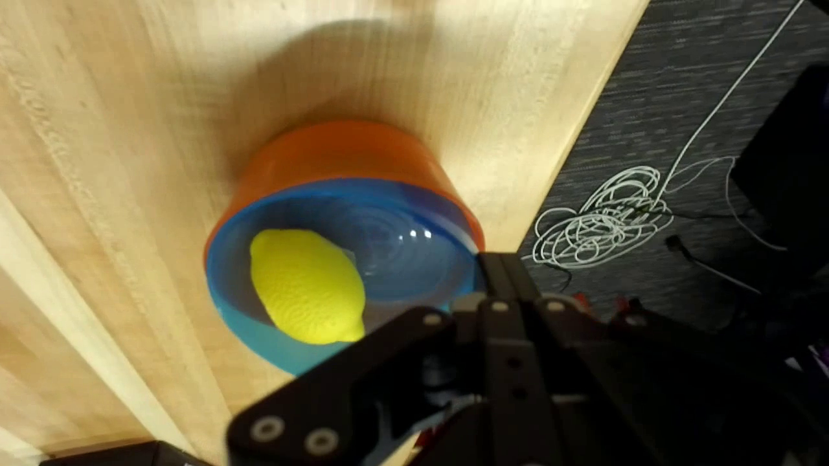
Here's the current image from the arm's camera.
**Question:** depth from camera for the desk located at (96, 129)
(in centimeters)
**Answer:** 19.3 cm.

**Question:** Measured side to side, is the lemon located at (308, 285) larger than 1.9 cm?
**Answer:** Yes.

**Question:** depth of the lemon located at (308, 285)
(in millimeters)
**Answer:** 183 mm.

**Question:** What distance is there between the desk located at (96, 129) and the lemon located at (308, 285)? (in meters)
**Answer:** 0.109 m.

